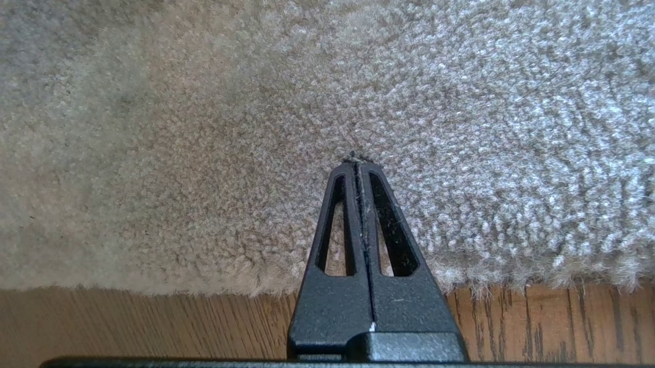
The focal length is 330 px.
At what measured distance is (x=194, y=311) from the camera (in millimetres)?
170

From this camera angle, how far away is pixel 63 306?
223mm

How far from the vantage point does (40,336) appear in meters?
0.25

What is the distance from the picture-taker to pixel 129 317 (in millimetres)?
195

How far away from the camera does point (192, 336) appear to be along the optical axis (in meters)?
0.17

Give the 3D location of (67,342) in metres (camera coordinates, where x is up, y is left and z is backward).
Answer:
(-0.110, 0.187, -0.236)

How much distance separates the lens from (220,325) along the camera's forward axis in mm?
163

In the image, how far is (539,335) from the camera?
0.13m

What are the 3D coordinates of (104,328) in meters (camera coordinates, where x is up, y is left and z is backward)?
(-0.089, 0.143, -0.210)

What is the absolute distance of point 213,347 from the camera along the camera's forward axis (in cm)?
17.1

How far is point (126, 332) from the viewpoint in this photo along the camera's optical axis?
0.20 m
